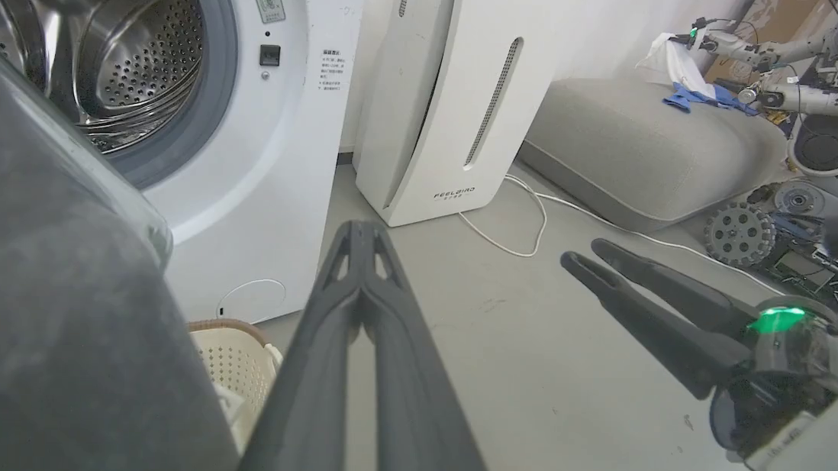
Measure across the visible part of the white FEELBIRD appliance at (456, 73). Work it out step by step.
True size ≈ 39.4 cm
Edges: (379, 53), (543, 97)
Apparent size = √((543 − 379)² + (97 − 53)²) = 170 px
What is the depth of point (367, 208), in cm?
103.3
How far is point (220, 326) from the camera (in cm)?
50.1
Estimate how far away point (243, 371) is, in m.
0.52
